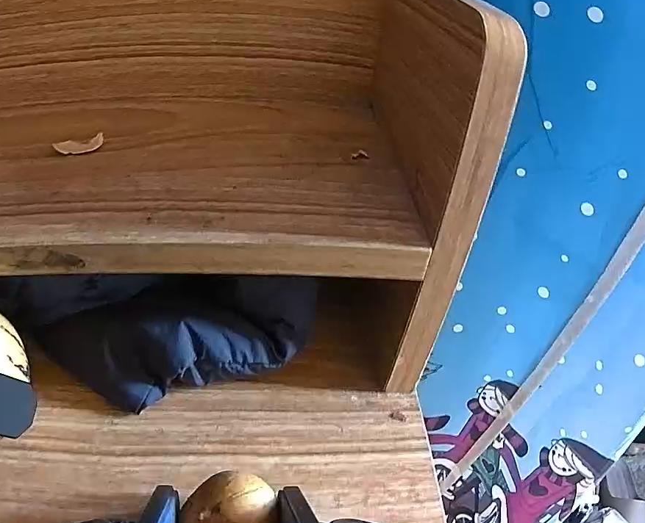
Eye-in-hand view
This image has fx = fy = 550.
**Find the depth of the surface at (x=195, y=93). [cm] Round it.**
About 23 centimetres from the camera.

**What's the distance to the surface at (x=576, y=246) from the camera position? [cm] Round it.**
26 centimetres or so.

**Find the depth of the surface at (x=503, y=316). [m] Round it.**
It's 0.31 metres away.

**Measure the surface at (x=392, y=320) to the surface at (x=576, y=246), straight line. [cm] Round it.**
They're about 13 centimetres apart.

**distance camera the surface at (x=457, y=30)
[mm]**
I'd say 144 millimetres.

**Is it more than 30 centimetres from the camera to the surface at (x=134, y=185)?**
no

